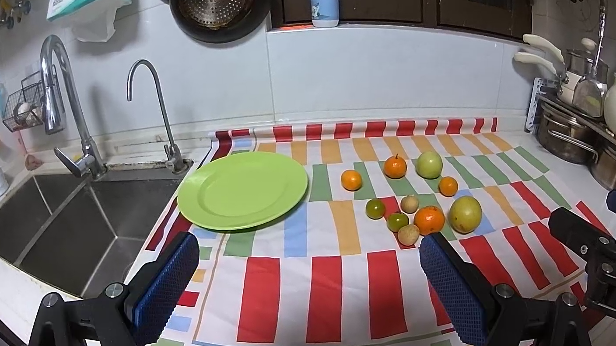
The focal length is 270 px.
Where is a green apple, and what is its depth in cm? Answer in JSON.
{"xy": [428, 164], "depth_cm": 43.2}
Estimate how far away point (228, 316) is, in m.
0.240
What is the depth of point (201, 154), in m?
0.585
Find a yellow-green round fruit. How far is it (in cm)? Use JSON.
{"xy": [465, 215], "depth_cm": 30.5}
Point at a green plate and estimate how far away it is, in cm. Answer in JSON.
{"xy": [207, 205], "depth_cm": 40.6}
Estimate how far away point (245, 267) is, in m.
0.302
